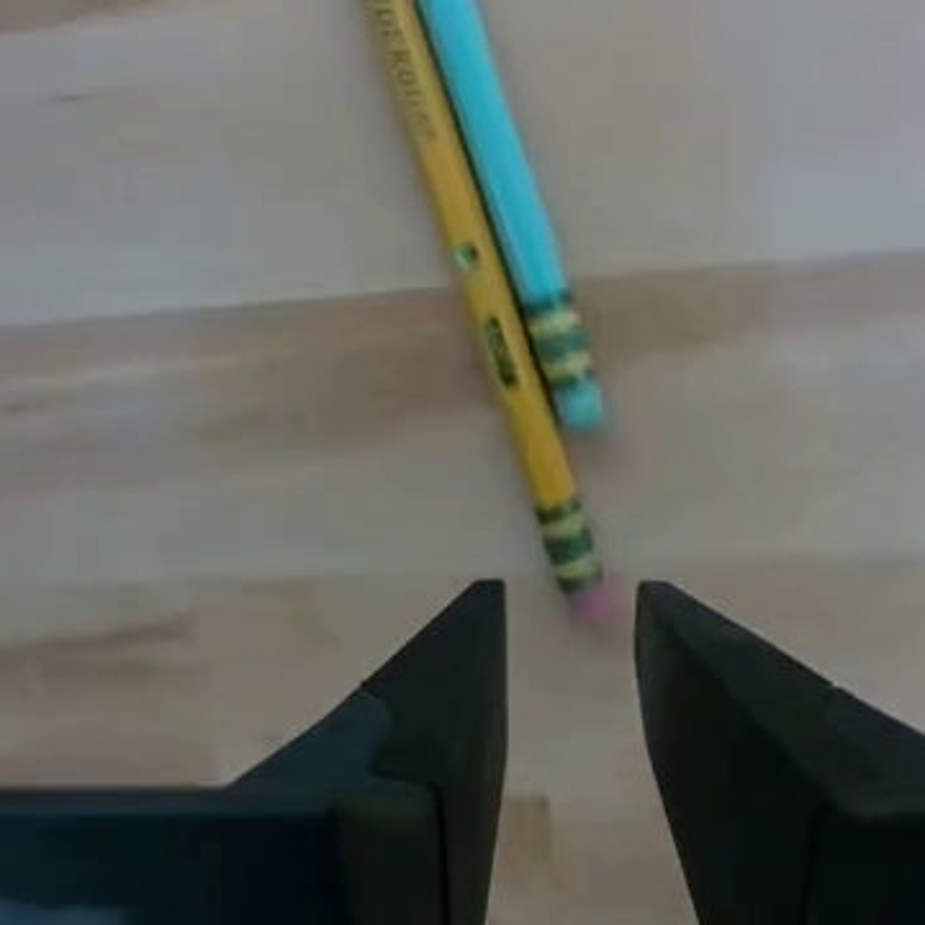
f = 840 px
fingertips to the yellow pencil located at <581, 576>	2cm
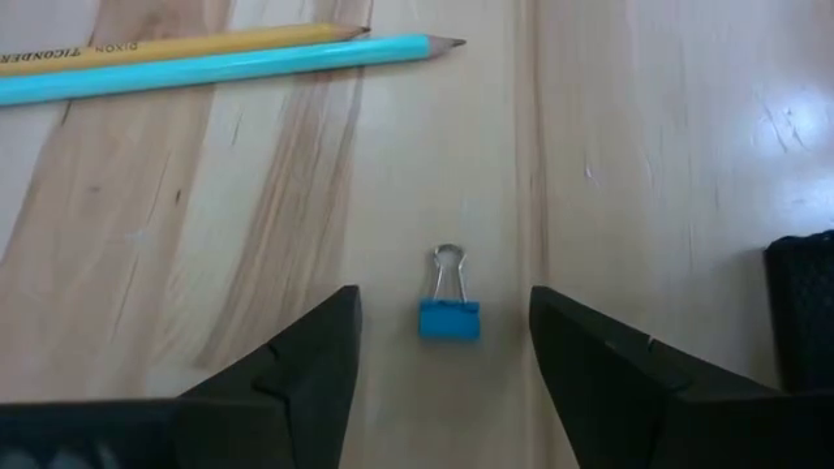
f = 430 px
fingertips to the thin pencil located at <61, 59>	13cm
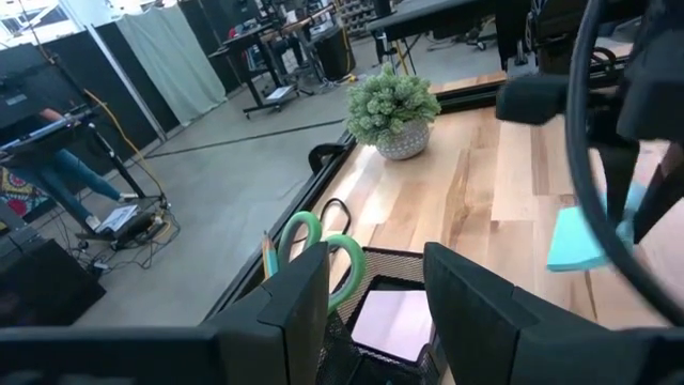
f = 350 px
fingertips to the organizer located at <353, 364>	20cm
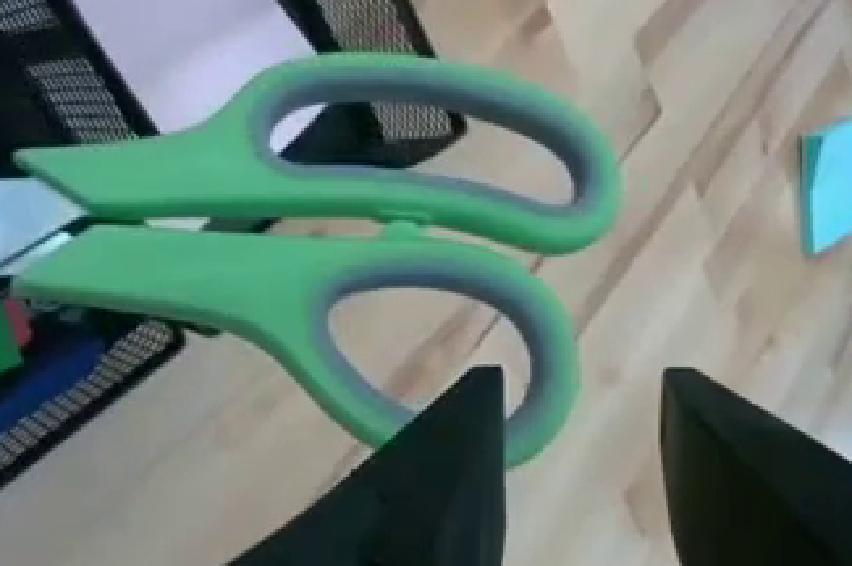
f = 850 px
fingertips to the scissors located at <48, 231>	8cm
